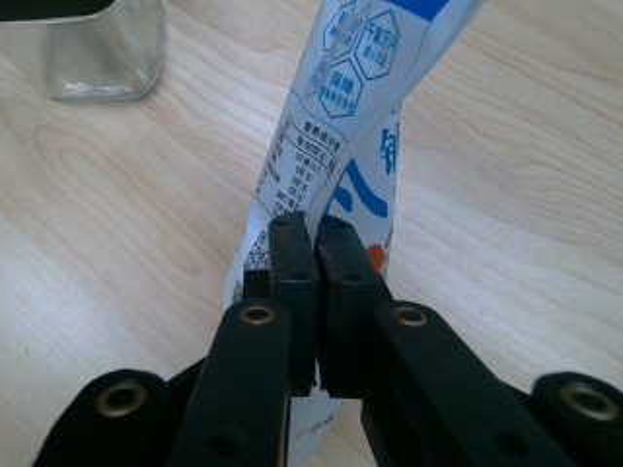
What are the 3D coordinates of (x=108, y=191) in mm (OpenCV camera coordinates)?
(-108, -22, 216)

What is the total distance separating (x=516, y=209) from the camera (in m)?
0.229

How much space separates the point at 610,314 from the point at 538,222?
54 mm

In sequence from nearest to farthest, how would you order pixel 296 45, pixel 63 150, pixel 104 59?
pixel 104 59 → pixel 63 150 → pixel 296 45

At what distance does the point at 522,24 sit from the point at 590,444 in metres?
0.269

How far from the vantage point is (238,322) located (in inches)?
2.76

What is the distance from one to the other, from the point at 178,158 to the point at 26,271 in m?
0.097

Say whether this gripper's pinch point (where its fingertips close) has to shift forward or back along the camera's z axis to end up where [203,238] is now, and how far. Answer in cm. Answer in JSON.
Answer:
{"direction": "forward", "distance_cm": 10.1}

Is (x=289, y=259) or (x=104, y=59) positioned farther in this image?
(x=104, y=59)

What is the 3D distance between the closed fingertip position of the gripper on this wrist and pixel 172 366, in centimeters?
12.1

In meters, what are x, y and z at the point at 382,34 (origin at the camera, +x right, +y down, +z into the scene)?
(0.014, -0.041, 0.088)

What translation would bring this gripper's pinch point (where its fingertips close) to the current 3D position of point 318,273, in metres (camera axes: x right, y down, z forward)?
(0.003, 0.001, -0.031)

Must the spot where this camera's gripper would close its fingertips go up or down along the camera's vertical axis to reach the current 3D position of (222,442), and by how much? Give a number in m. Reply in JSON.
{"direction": "down", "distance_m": 0.018}

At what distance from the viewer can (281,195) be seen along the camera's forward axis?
0.124 m

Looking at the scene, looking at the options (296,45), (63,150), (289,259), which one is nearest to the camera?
(289,259)

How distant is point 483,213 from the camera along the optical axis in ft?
0.746

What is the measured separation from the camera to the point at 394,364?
0.066 meters

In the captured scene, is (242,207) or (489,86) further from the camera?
(489,86)

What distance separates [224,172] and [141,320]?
8.7cm

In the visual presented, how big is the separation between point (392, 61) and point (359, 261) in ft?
0.140

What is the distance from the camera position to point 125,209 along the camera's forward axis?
0.214 meters

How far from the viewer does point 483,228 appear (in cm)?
22.5

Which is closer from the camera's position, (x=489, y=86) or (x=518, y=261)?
(x=518, y=261)

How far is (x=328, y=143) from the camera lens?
0.104m

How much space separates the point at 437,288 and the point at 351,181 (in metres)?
0.113

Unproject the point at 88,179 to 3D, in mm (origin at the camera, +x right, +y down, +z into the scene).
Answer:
(-120, -29, 217)

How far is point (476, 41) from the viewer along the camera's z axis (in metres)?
0.254
